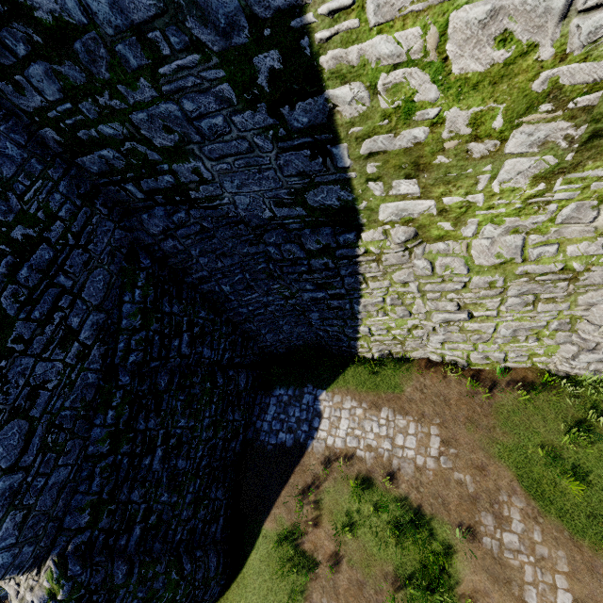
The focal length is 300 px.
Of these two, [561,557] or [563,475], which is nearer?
[561,557]

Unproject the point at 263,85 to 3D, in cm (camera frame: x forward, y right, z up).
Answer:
(430, -54, 308)

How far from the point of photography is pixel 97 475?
718cm

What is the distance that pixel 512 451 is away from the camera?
8.27 m

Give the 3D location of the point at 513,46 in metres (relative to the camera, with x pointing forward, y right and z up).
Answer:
(3.36, 2.37, 2.84)

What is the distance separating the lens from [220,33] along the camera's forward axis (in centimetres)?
383

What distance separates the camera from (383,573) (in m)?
8.35

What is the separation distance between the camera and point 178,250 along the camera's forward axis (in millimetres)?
8195

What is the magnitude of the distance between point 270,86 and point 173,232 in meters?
4.66

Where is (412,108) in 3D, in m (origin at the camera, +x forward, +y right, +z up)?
(4.17, 1.53, 2.67)

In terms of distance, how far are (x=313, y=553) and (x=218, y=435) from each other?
4.53 meters

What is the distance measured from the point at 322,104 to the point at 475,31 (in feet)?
6.30

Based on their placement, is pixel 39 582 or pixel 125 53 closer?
pixel 125 53

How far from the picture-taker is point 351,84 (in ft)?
13.3

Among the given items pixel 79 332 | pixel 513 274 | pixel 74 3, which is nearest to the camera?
pixel 74 3

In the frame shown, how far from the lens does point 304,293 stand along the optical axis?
8.80 meters

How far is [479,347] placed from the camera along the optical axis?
28.7 ft

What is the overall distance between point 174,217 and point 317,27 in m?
5.18

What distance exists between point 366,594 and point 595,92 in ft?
38.2

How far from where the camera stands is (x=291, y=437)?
34.4 ft

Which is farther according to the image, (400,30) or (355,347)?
(355,347)

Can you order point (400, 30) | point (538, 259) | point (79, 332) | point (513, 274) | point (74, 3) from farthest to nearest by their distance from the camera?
point (79, 332)
point (513, 274)
point (538, 259)
point (74, 3)
point (400, 30)

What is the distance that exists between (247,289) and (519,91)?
7.44 m
